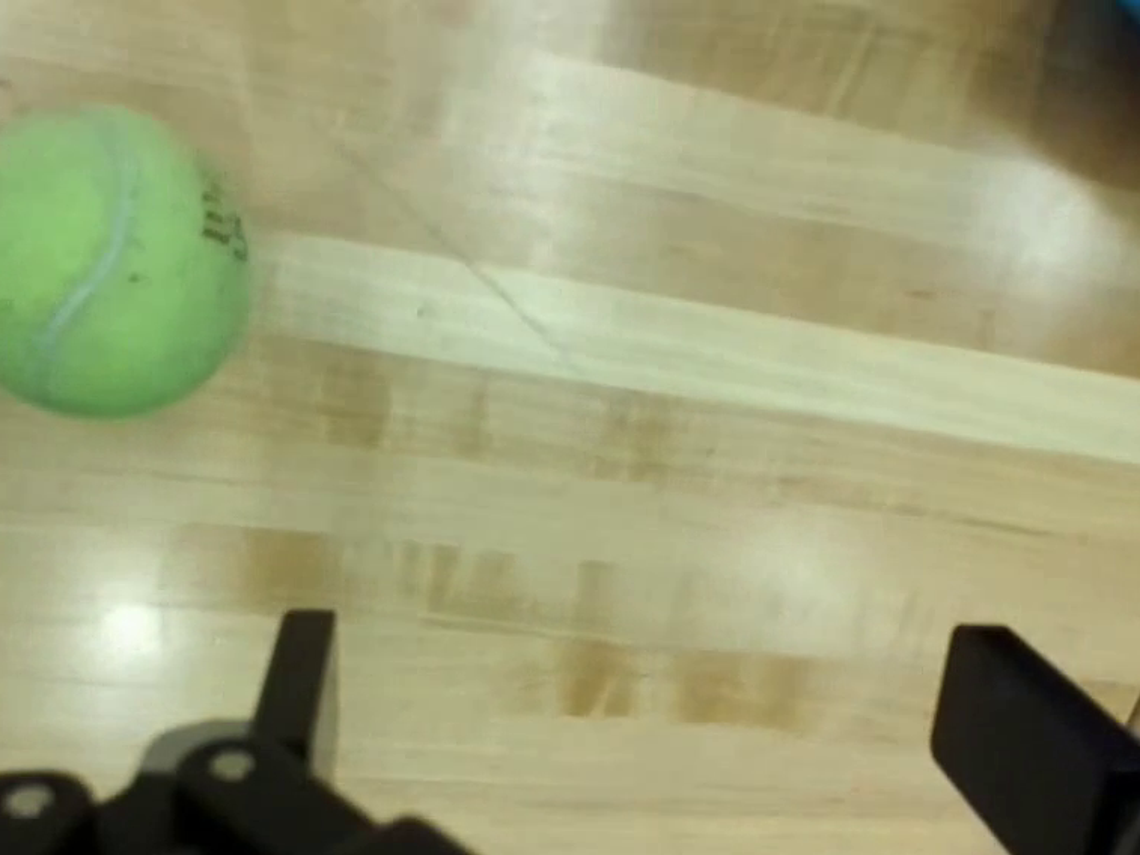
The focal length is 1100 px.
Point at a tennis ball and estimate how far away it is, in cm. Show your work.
Pixel: (89, 243)
Opposite edges: (91, 107), (91, 416)
Span in the image = 416 - 107 = 309 px
Physical span ≈ 6.0 cm
Depth = focal length · physical span / span in the image = 1100 · 6.0 / 309 = 21.4 cm
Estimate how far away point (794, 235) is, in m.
0.302
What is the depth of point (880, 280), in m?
0.312
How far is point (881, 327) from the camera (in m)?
0.318
